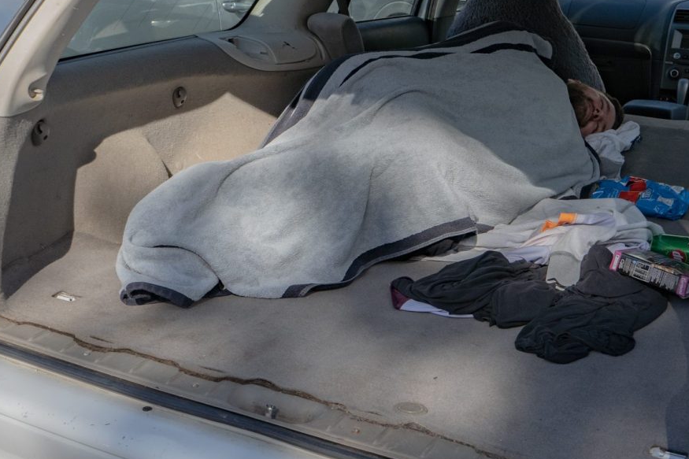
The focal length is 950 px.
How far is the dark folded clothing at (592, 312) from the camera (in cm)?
235.9
